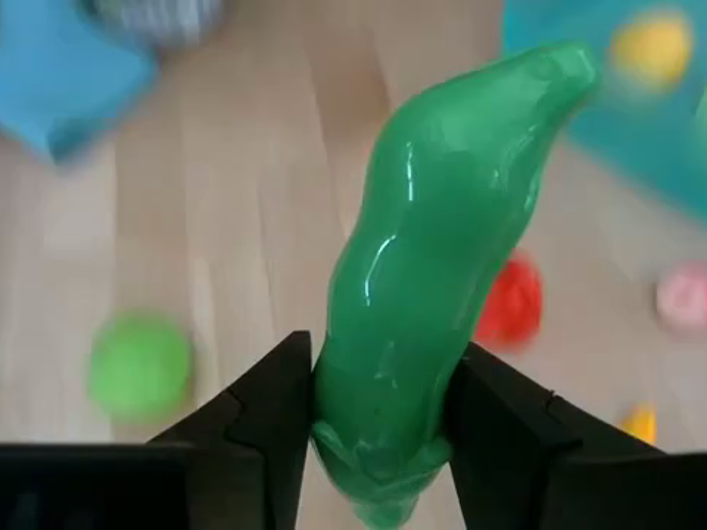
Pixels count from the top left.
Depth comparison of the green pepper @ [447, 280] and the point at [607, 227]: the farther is the point at [607, 227].
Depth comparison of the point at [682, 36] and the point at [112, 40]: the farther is the point at [112, 40].
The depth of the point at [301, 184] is thirty centimetres.
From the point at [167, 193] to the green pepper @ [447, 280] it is twenty-seven centimetres.
